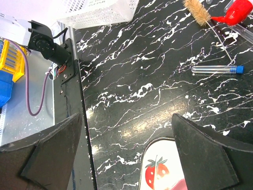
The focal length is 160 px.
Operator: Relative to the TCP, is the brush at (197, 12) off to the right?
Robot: Yes
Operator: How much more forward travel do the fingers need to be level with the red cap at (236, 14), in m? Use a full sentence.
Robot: The fingertips would come level with the red cap at (236, 14) after a forward move of 0.199 m.
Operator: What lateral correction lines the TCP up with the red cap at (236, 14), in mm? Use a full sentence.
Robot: I need to move sideways to line up with the red cap at (236, 14), and the move is 191 mm right.
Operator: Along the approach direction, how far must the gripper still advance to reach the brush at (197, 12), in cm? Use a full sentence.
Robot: The forward distance from the fingertips along the gripper's pointing direction to the brush at (197, 12) is 27.5 cm.
